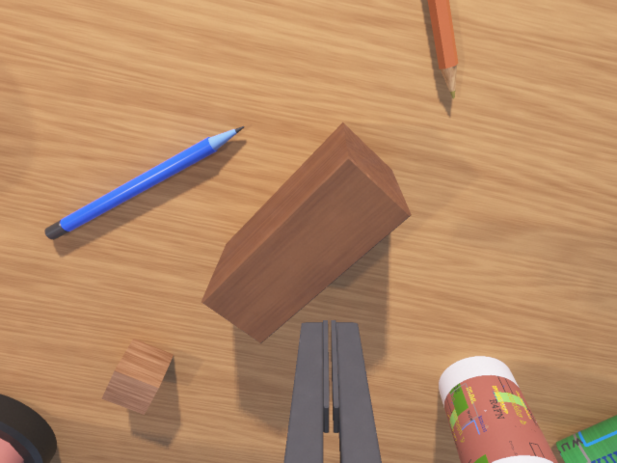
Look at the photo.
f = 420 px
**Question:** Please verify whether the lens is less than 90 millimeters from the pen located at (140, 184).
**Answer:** no

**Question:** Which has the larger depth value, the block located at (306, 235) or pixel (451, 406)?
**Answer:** pixel (451, 406)

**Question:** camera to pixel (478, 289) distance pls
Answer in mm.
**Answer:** 234 millimeters

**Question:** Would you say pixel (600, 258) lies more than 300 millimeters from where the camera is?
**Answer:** no

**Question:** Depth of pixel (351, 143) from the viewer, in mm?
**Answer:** 170 millimeters

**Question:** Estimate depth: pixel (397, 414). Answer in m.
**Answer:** 0.284 meters

